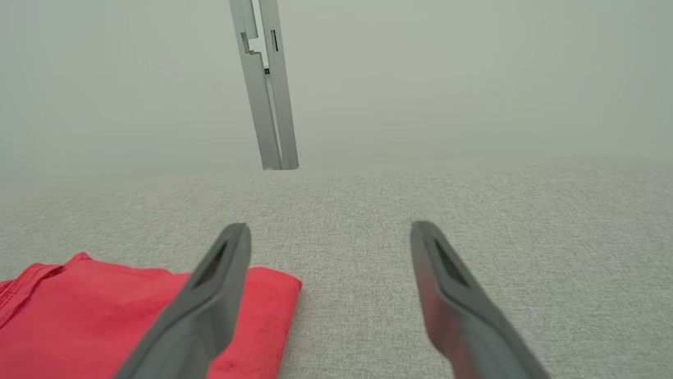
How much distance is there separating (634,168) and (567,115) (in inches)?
12.77

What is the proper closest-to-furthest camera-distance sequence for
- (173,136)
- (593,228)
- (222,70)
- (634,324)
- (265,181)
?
(634,324) → (593,228) → (265,181) → (222,70) → (173,136)

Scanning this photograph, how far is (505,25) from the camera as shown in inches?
26.58

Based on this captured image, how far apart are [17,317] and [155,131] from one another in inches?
24.78

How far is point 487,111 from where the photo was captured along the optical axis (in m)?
0.742

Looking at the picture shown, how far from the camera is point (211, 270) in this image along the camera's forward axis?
3.55 inches

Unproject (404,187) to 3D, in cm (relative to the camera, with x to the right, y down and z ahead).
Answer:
(7.0, -0.1, 42.6)

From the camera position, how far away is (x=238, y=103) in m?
0.770

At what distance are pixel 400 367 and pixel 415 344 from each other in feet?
0.061

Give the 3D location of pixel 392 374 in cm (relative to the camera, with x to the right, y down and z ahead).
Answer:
(3.2, 10.5, 22.8)

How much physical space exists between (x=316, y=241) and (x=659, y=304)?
0.239 metres

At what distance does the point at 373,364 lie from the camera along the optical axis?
0.771 feet

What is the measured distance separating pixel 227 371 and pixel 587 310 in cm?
22.3

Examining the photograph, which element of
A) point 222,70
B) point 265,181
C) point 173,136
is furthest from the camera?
point 173,136

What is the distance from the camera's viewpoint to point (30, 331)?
22.6 cm

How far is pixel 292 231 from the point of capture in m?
0.359

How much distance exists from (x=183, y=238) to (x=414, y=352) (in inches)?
8.98

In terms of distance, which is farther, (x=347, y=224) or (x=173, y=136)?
(x=173, y=136)

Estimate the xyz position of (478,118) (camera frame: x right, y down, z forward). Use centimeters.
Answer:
(25.5, -12.7, 74.9)

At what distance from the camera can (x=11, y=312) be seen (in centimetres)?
23.7

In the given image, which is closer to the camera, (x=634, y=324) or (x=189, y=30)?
(x=634, y=324)

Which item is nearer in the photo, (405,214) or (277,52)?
(405,214)

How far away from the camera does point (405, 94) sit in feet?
2.424
